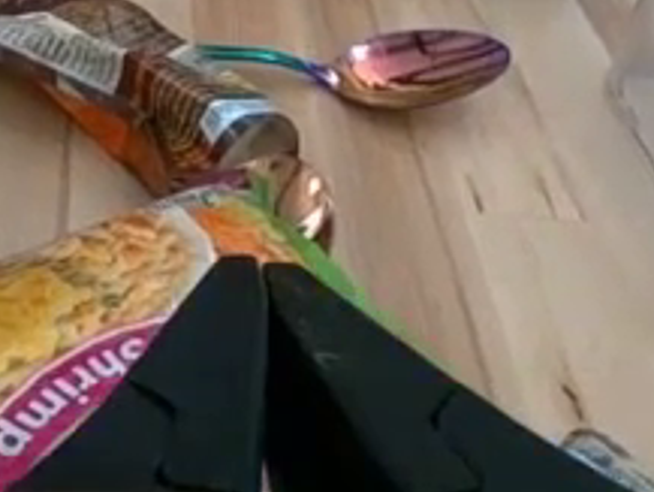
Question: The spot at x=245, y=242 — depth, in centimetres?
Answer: 26.0 cm.

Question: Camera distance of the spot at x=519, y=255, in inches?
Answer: 13.1 in.

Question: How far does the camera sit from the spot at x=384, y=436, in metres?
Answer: 0.069 m.

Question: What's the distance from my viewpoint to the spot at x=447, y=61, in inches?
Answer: 14.0 in.

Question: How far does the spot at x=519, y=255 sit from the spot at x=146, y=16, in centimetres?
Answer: 15.5 cm.

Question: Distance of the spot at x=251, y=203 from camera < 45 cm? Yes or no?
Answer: Yes.

